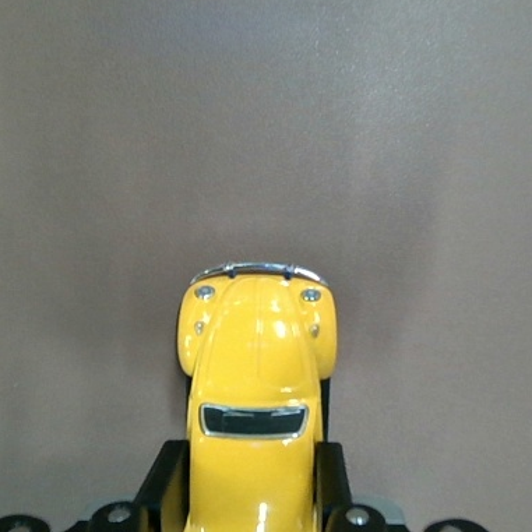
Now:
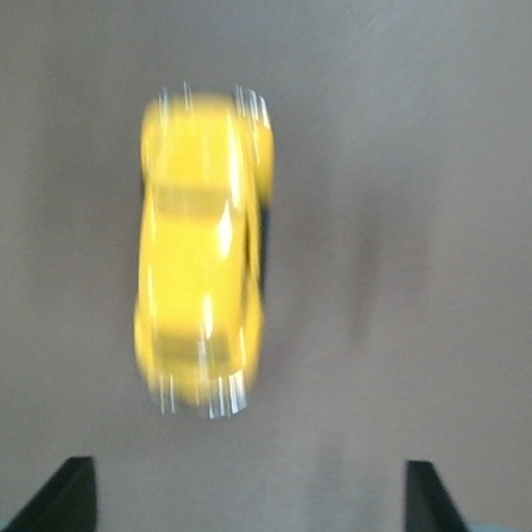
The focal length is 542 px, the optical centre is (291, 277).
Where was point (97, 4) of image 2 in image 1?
[87, 396]
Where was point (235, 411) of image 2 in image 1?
out of view
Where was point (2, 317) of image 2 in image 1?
out of view
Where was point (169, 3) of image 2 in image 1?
[171, 391]
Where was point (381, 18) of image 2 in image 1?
[417, 393]
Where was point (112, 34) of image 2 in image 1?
[107, 427]
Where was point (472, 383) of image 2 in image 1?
out of view
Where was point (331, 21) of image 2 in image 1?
[359, 400]
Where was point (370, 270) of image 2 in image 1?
out of view
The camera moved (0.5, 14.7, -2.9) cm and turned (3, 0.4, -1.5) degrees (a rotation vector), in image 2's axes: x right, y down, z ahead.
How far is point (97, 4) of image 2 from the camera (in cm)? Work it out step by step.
In image 1: (87, 396)
Lens distortion: small
With the camera's turn undone = (87, 396) rotated by (-3, -0.4, 1.5) degrees = (77, 421)
Parallax in y = 421 - 4 = 417 px
Pixels from centre = 421 - 277 = 144 px
Depth = (focal length · move down - pixels from centre · move ahead) / parallax = (542 · 14.7 - 144 · (-2.9)) / 417 = (7967.4 - (-417.6)) / 417 = 8385 / 417 = 20.1 cm
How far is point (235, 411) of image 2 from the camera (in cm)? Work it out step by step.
In image 1: out of view, so can't triangulate
Estimated depth ≈ 21.2 cm
